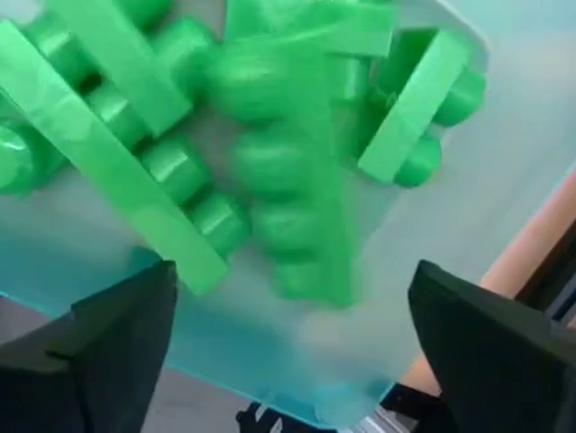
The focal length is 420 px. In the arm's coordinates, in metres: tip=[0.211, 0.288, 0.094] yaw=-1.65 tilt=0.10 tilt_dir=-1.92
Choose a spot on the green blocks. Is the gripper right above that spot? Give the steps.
Green blocks: at (268, 163)
Spot straight below the gripper: (275, 206)
Gap right in the image ≈ -0.003 m
Gap up in the image ≈ 0.018 m
Image right, in the arm's axes = (cos(yaw), sin(yaw)) = (cos(-1.65), sin(-1.65)) = (-0.079, -0.997)
Image up, in the arm's axes = (-sin(yaw), cos(yaw)) = (0.997, -0.079)
Move = gap right × image right + gap up × image up = -0.003 × (-0.079, -0.997) + 0.018 × (0.997, -0.079) = (0.018, 0.002) m
Target = tip + move = (0.211, 0.288) + (0.018, 0.002) = (0.229, 0.290) m
Length of the move = √(0.018² + 0.002²) = 0.018 m
Lined up (within 0.02 m)? 0.018 < 0.02, so yes
